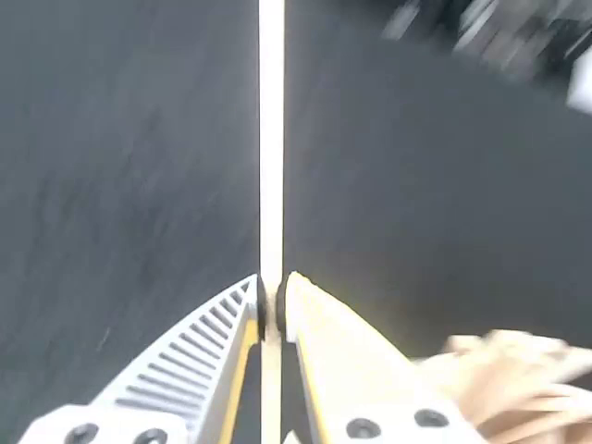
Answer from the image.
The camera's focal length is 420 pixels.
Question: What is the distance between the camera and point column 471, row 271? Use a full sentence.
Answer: The estimated depth of point column 471, row 271 from the camera is 35.1 centimetres.

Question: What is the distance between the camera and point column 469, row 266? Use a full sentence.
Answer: The estimated depth of point column 469, row 266 from the camera is 35.2 centimetres.

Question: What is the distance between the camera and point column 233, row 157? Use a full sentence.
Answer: The estimated depth of point column 233, row 157 from the camera is 35.7 centimetres.

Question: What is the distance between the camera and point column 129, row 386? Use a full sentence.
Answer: The estimated depth of point column 129, row 386 from the camera is 8.4 centimetres.

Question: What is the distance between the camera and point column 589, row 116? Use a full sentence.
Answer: The estimated depth of point column 589, row 116 from the camera is 41.7 centimetres.

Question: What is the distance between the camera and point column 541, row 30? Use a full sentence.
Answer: The estimated depth of point column 541, row 30 from the camera is 145.8 centimetres.

